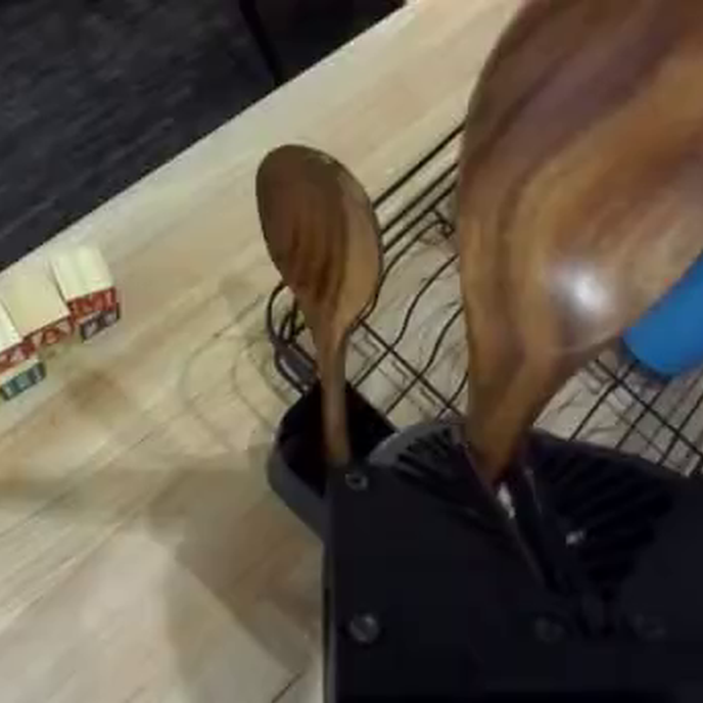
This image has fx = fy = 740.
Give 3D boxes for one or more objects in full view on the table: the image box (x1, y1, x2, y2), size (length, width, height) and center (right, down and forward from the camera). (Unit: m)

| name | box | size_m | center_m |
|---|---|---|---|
| small wooden toy block | [2, 270, 74, 360] | [0.039, 0.030, 0.059] | [-0.189, -0.018, 0.446] |
| small wooden toy block | [51, 247, 121, 341] | [0.037, 0.030, 0.059] | [-0.165, -0.034, 0.459] |

